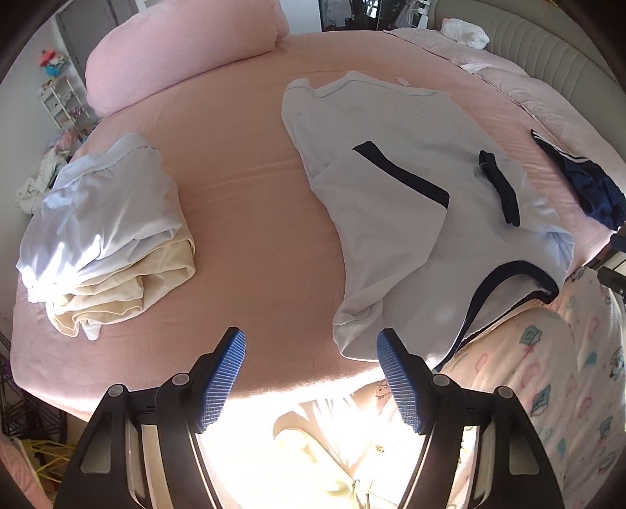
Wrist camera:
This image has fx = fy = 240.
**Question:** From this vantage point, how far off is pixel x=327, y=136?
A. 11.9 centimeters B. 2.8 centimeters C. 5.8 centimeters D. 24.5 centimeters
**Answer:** D

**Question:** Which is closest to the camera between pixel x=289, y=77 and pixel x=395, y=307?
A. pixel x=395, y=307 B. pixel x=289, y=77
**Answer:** A

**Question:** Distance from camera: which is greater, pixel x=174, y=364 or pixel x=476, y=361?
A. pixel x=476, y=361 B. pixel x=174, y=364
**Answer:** B

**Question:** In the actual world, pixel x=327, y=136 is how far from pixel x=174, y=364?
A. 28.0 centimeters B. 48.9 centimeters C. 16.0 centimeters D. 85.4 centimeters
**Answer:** A

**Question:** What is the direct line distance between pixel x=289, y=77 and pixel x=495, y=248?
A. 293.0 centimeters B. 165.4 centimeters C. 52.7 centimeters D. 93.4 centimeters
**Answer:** C

